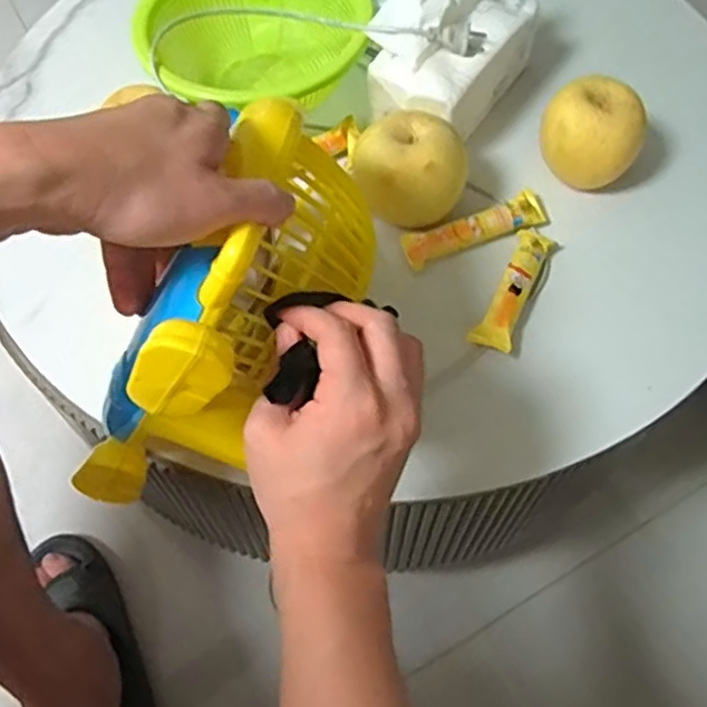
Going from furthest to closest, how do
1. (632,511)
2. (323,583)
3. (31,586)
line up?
(632,511), (31,586), (323,583)

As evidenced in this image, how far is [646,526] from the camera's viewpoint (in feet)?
2.840

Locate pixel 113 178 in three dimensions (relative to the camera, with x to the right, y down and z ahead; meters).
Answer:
(-0.101, -0.073, 0.304)

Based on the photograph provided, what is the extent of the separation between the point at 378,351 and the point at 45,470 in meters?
0.684

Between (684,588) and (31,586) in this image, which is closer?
(31,586)

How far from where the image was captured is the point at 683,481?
0.896m

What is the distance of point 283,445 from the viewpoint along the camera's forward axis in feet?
1.193

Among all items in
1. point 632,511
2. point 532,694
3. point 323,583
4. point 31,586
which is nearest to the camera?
point 323,583

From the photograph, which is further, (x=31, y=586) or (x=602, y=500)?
(x=602, y=500)

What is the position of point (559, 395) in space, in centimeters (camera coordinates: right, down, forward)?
(16.5, 3.4, 58.1)

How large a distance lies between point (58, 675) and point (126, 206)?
1.596 ft

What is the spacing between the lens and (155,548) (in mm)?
903

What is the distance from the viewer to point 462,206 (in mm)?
683

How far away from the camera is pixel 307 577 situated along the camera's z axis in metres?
0.347

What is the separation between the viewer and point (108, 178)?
30.4 cm

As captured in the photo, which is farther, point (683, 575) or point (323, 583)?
point (683, 575)

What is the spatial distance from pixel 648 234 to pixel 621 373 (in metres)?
0.154

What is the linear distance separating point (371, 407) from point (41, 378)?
36.7cm

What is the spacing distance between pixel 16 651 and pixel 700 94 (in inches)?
32.84

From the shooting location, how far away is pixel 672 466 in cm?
90.2

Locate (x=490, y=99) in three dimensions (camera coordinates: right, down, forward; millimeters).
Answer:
(135, -250, 716)

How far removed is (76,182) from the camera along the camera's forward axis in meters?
0.295

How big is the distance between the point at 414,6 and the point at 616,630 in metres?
0.669
